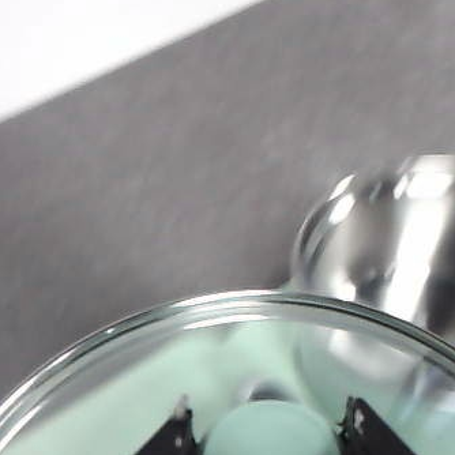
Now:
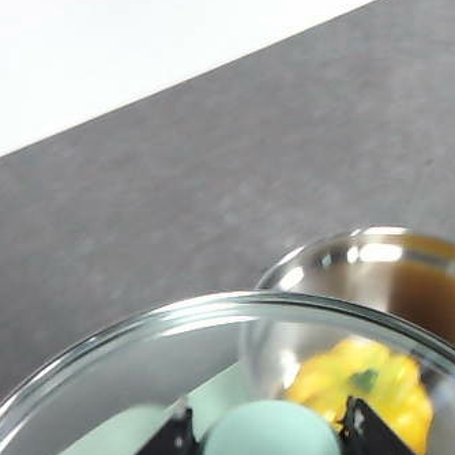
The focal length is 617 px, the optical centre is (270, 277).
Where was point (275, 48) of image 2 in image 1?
out of view
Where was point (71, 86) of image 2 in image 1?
[112, 25]
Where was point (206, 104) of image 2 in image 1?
[245, 40]
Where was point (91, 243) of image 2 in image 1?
[140, 180]
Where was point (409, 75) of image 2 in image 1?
[453, 5]
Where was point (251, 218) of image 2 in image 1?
[295, 154]
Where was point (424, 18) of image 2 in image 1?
out of view
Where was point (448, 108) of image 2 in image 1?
out of view
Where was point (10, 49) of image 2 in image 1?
out of view
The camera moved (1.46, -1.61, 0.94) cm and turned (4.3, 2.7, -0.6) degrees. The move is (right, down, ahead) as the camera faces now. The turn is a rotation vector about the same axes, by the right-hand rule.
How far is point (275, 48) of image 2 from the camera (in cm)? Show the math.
In image 1: out of view, so can't triangulate
Estimated depth ≈ 78.9 cm
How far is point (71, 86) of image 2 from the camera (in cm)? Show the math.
In image 1: (112, 25)
Lens distortion: small
With the camera's turn undone = (112, 25) rotated by (-4.3, -2.7, 0.6) degrees = (88, 73)
Disparity in x = 88 − 71 = 17 px
Pixels from centre = 88 − 270 = -182 px
Depth = (focal length × move right − pixels from centre × move ahead) / disparity = (617 × 1.46 − (-182) × 0.94) / 17 = (900.82 − (-171.08)) / 17 = 1071.9 / 17 = 63.1 cm
